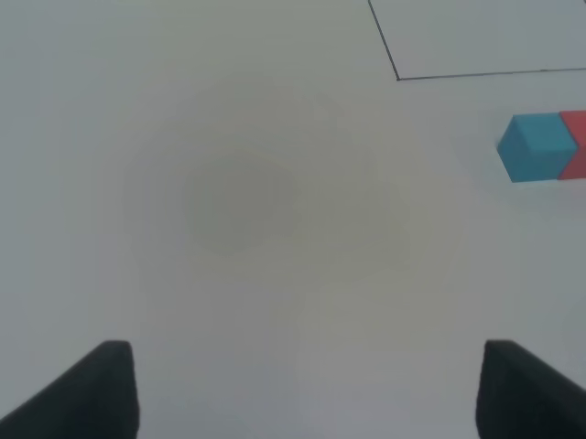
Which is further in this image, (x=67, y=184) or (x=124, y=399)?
(x=67, y=184)

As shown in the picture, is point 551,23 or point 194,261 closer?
point 194,261

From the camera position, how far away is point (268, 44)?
55.8cm

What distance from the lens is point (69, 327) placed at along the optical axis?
1.166 feet

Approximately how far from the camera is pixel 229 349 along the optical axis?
1.160ft

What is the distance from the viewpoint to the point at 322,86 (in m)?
0.522

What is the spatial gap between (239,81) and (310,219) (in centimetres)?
17.3

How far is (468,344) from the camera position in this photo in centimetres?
36.7

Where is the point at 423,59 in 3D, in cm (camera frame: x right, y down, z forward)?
(12.5, -16.3, 55.9)

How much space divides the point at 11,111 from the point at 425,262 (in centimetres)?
36.2

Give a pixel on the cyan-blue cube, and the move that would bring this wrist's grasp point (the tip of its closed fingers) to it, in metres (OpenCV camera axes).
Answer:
(539, 145), offset (0.185, -0.090, 0.314)

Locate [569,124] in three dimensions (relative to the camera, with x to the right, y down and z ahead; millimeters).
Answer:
(218, -79, 451)

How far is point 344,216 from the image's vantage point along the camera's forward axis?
427mm

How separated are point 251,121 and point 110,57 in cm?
15.7

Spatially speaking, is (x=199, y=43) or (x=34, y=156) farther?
(x=199, y=43)

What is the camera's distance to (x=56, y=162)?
44.0 cm

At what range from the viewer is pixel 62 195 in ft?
1.379

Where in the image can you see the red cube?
[577, 141]

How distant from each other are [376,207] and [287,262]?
8.9 centimetres
